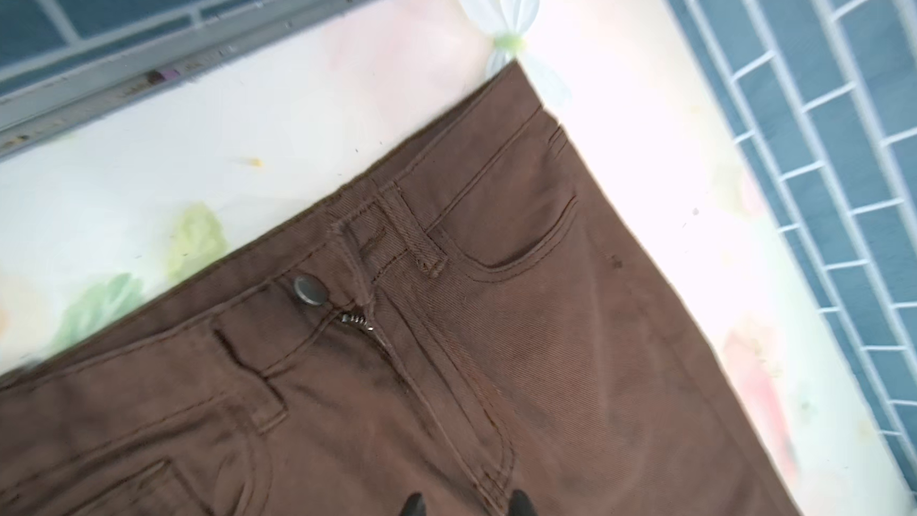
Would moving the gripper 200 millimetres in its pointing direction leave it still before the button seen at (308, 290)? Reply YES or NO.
NO
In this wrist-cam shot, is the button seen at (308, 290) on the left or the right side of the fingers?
left
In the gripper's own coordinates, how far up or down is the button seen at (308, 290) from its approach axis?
up by 5 millimetres
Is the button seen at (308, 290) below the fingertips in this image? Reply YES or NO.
NO
